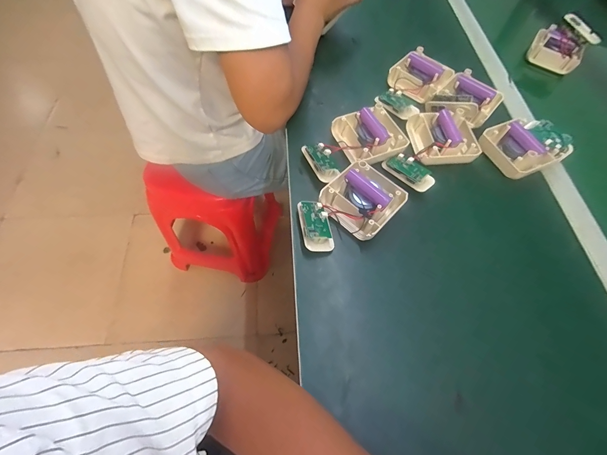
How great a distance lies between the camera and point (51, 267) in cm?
111.3

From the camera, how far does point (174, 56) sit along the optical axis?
0.439 m

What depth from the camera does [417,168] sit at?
1.403 ft

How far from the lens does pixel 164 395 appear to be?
0.206 metres

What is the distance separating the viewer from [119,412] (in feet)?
0.577

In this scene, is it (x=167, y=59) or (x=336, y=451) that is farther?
(x=167, y=59)

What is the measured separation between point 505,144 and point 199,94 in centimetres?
50.7

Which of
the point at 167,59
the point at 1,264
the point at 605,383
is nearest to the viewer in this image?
the point at 605,383

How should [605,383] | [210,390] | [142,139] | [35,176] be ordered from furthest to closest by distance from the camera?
[35,176] > [142,139] > [605,383] > [210,390]

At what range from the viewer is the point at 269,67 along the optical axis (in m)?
0.398

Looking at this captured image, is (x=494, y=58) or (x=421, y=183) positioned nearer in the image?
(x=421, y=183)

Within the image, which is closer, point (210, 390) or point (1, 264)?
point (210, 390)

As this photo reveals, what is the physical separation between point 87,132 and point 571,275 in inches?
69.64

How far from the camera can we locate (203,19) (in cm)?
34.7

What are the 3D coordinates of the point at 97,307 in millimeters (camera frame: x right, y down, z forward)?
(-752, 291, 1076)

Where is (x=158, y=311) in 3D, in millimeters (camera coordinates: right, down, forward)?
(-533, 308, 1084)

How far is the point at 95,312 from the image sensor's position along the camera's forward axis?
41.98 inches

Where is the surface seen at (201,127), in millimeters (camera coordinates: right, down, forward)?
(-190, -186, 547)

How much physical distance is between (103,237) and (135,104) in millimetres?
869

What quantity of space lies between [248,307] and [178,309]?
0.259 meters

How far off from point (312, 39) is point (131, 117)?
354mm

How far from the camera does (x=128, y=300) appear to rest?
1099 millimetres

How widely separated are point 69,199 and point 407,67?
1.348 metres
